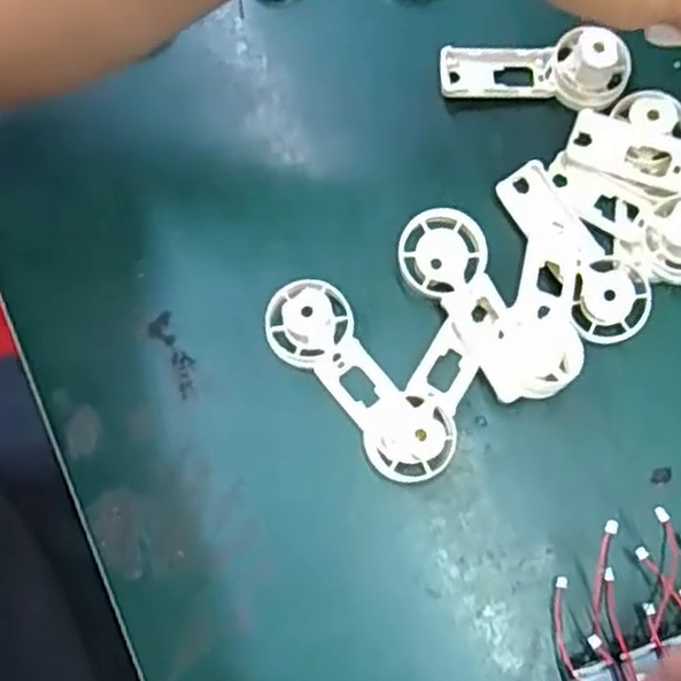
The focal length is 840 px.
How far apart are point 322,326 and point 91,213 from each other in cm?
13.4

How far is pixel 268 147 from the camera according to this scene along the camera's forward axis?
42.7 cm

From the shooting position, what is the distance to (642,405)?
381 mm

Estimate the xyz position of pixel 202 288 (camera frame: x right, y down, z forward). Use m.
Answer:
(-0.066, -0.025, 0.412)

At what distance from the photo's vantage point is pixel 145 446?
390 mm

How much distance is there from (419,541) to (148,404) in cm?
14.1

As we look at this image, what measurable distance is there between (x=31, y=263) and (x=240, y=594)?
7.42 inches

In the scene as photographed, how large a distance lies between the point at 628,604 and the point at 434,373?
134 millimetres

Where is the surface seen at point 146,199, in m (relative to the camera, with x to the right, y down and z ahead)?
(-0.095, -0.069, 0.426)

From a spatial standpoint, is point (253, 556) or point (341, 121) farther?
point (341, 121)

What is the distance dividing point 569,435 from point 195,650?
19.2 cm

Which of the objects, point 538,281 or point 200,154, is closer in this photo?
point 538,281

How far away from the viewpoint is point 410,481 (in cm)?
37.0

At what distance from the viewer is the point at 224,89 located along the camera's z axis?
43.5 cm

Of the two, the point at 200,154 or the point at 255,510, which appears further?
the point at 200,154

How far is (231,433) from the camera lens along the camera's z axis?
0.387 metres

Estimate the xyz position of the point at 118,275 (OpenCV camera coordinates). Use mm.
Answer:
(-106, -31, 416)

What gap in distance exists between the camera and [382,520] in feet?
1.220

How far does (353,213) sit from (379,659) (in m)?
0.210

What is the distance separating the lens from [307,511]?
37.6 cm

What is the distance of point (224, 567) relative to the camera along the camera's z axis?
0.373 meters
